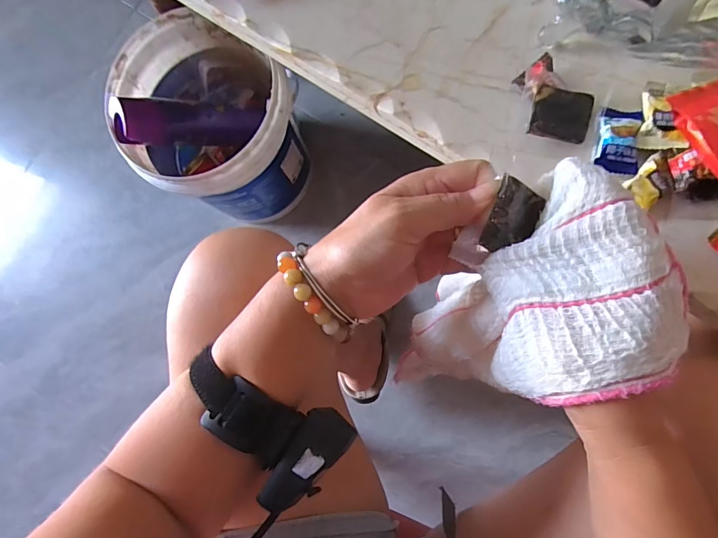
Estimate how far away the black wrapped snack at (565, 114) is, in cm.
29.2
